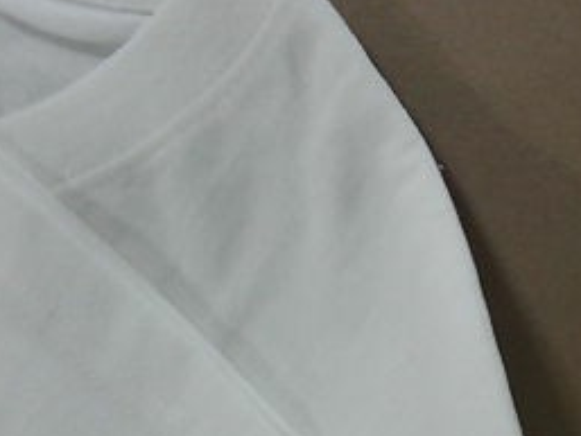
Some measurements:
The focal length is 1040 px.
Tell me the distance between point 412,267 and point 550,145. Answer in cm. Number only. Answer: 4.0
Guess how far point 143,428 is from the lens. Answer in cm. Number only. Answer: 24.6
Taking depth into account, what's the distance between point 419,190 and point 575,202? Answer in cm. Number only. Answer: 3.3
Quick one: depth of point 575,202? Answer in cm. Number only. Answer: 21.6
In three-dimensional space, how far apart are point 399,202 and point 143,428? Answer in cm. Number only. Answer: 8.0
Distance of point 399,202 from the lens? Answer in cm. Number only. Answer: 22.2
